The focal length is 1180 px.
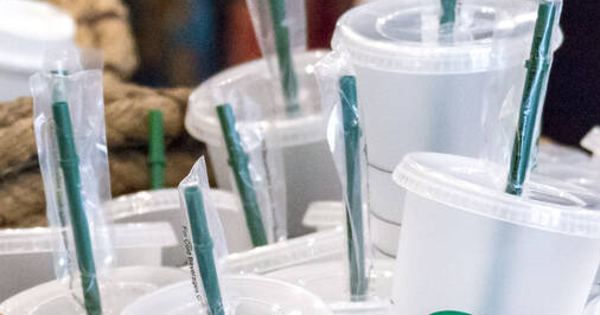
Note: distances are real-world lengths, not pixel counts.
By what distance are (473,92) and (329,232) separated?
0.14m

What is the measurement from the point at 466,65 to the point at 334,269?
16cm

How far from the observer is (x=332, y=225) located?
876 mm

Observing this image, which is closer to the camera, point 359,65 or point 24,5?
point 359,65

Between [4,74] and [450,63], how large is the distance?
1.98 ft

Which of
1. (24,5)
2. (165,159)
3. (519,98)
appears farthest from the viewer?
(24,5)

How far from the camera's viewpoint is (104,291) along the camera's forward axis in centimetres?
79

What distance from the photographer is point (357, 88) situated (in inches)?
29.8

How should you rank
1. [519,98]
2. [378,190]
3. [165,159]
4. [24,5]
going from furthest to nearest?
[24,5]
[165,159]
[378,190]
[519,98]

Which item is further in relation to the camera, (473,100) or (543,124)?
(543,124)

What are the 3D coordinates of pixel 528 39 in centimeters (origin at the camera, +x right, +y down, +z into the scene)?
(15, -8, 76)

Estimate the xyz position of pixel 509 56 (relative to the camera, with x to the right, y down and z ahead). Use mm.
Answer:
(133, -65, 760)

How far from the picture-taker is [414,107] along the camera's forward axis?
2.56 ft

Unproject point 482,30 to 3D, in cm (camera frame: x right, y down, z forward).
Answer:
(12, -9, 80)

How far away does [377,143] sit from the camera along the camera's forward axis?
2.66 ft

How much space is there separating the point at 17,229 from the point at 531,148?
397mm

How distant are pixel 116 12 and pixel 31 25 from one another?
0.12m

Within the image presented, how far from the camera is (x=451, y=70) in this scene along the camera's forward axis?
2.49ft

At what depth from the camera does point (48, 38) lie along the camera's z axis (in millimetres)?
1194

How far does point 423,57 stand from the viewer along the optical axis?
2.49ft

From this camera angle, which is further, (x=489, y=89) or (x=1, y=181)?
(x=1, y=181)

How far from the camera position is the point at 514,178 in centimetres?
63

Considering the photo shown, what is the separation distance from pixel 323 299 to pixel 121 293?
0.46ft
